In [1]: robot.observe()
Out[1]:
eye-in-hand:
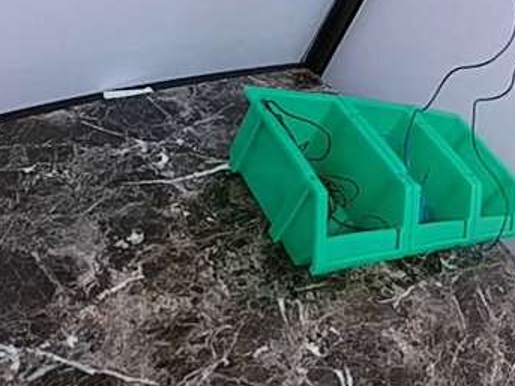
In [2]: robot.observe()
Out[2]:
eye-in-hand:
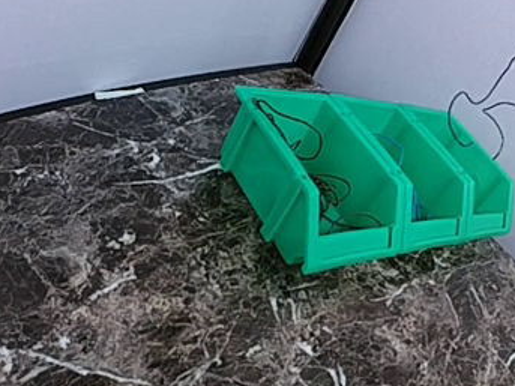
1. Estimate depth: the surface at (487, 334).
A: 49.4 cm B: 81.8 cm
A
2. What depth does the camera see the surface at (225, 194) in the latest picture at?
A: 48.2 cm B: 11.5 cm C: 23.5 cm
A
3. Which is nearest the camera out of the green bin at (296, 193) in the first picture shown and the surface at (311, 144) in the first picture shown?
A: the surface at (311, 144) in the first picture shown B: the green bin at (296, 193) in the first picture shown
B
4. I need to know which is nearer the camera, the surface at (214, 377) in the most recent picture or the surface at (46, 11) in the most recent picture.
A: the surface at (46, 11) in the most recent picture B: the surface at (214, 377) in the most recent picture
B
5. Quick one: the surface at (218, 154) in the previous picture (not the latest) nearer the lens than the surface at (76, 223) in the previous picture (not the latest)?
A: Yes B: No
B
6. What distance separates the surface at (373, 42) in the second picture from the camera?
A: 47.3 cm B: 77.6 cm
B
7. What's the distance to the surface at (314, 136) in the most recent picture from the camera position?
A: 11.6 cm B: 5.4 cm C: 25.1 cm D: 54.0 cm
D
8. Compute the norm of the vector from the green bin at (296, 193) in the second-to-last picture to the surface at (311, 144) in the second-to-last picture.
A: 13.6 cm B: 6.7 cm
A
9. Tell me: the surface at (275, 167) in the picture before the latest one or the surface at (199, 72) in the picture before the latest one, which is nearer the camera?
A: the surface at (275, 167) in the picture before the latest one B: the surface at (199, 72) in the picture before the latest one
A
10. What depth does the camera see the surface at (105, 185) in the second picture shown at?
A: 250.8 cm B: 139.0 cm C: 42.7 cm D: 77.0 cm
C
